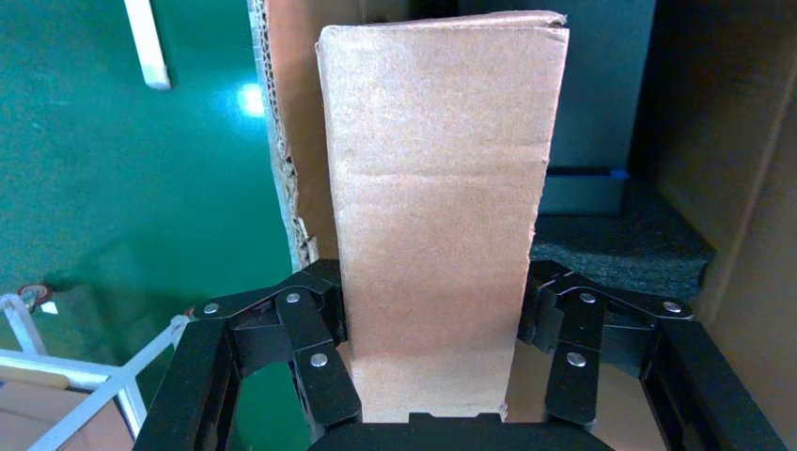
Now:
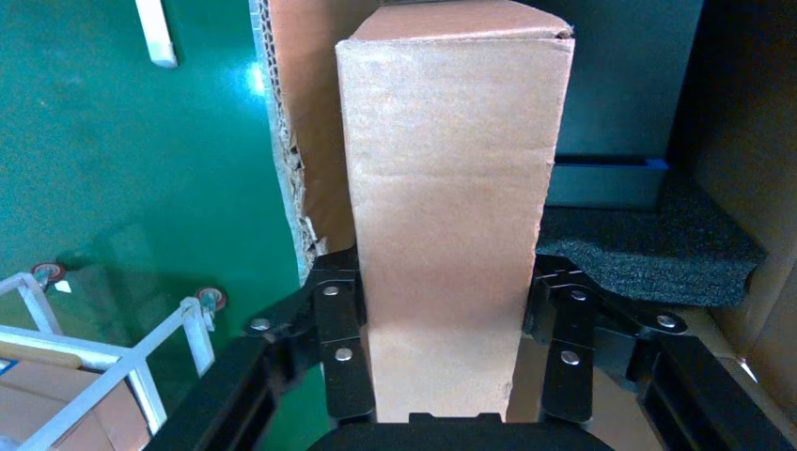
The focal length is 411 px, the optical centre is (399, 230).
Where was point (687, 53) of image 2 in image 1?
[639, 73]
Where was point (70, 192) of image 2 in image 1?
[58, 212]
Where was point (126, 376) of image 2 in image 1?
[115, 395]
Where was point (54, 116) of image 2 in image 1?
[45, 137]
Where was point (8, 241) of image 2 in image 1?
out of view
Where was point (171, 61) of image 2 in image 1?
[165, 84]
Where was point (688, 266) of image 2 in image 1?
[646, 264]
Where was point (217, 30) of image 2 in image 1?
[208, 54]
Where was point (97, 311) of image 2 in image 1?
[84, 332]
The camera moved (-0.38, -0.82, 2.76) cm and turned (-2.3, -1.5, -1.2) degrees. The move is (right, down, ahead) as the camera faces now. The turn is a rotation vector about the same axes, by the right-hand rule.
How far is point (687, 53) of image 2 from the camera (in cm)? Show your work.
Same point in image 1: (639, 73)
Lens distortion: small
Without the rotation = (639, 73) rotated by (2.3, 1.5, 1.2) degrees = (661, 56)
Shift in x = 661 − 687 = -26 px
Pixels from centre = 661 − 399 = 262 px
Depth = (focal length × move right − pixels from centre × move ahead) ÷ shift = (411 × (-0.38) − 262 × 2.76) ÷ (-26) = (-156.18 − 723.12) ÷ (-26) = -879.3 ÷ (-26) = 33.8 cm
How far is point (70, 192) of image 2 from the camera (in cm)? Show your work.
Same point in image 1: (58, 212)
Lens distortion: small
Without the rotation = (58, 212) rotated by (2.3, 1.5, 1.2) degrees = (75, 189)
Shift in x = 75 − 70 = 5 px, too small to triangulate
Depth ≈ 111.2 cm
